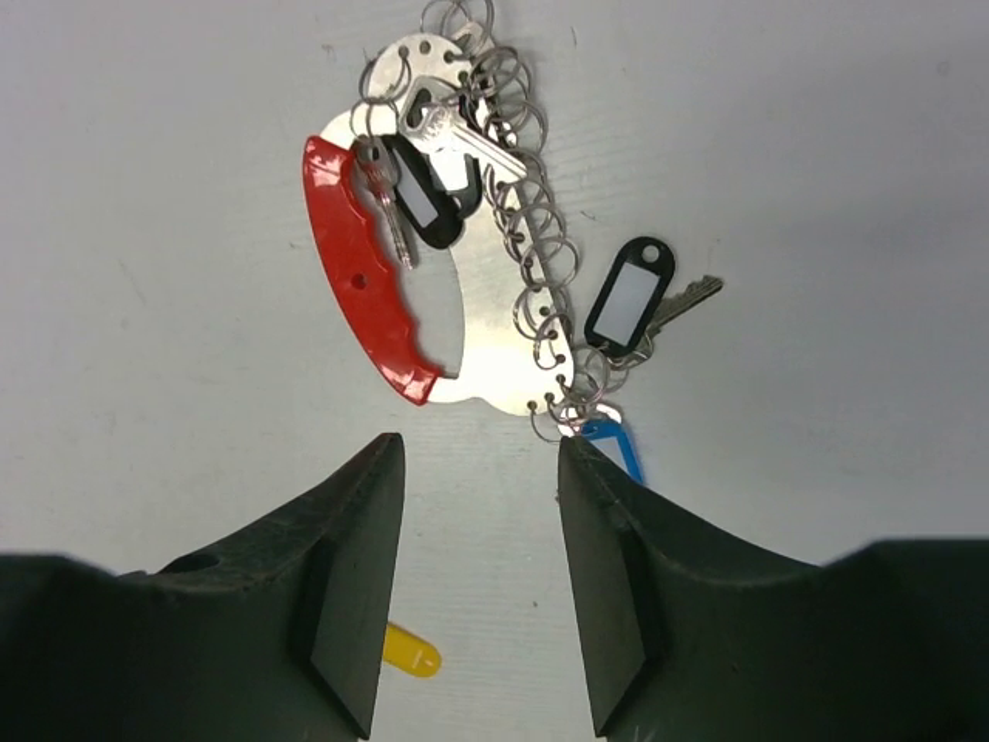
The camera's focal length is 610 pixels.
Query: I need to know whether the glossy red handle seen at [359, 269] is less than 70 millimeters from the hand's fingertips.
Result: no
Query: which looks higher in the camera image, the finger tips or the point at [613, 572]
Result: the finger tips
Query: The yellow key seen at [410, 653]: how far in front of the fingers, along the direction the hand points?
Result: approx. 9 millimeters
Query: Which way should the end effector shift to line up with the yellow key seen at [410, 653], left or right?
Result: left
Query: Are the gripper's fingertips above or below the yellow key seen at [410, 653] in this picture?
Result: above
